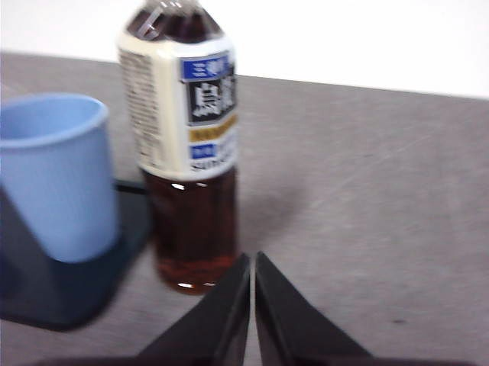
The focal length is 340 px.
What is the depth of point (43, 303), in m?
0.234
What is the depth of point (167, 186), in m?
0.215
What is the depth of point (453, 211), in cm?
34.1
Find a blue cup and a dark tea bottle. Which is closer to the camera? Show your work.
Blue cup: pixel (53, 179), depth ≈ 21.8 cm
Dark tea bottle: pixel (188, 136), depth ≈ 19.4 cm
Depths: 19.4 < 21.8
Closer: dark tea bottle
